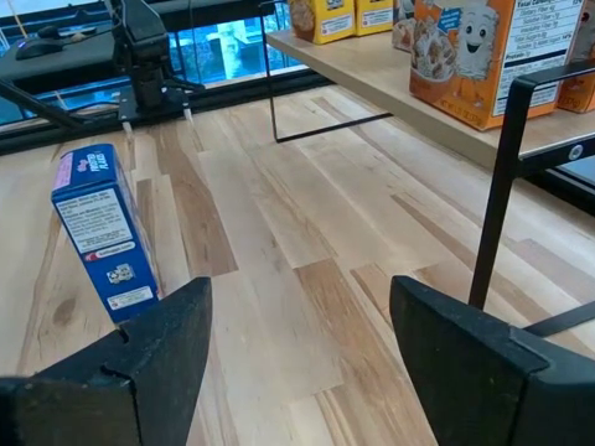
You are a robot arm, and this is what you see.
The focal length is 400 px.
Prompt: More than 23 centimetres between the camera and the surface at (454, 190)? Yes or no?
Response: Yes

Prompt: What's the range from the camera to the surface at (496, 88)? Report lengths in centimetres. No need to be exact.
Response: 19 centimetres, roughly.

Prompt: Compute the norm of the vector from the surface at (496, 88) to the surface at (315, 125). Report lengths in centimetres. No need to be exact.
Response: About 44 centimetres, straight-line.

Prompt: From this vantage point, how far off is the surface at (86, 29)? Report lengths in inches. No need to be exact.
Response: It's roughly 51 inches from the lens.

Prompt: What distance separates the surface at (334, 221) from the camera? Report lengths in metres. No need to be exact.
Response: About 0.41 metres.

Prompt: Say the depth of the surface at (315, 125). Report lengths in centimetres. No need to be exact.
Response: That's 62 centimetres.

